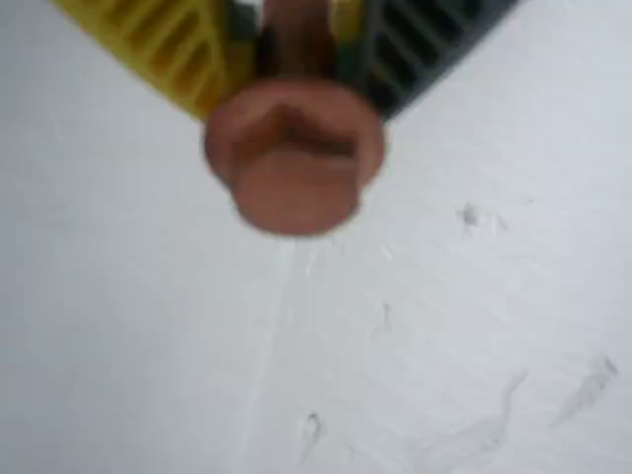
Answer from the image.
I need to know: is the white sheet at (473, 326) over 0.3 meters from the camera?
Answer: nope
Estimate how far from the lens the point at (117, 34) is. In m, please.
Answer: approx. 0.070 meters
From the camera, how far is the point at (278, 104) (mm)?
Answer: approx. 68 millimeters
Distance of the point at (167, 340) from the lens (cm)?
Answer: approx. 25.1 centimeters
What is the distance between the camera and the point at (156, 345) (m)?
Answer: approx. 0.253 meters
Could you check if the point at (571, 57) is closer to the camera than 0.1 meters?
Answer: nope
